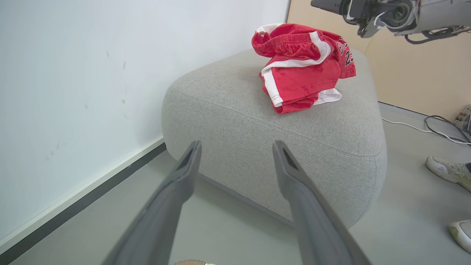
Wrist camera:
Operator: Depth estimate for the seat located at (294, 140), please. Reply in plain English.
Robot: Relative to the camera, the seat located at (294, 140) sits at a depth of 34.6 centimeters.
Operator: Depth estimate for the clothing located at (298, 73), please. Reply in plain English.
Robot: Relative to the camera, the clothing located at (298, 73) sits at a depth of 35.0 centimeters.
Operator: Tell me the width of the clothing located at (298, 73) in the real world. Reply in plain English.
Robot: The clothing located at (298, 73) is roughly 19.2 centimeters across.
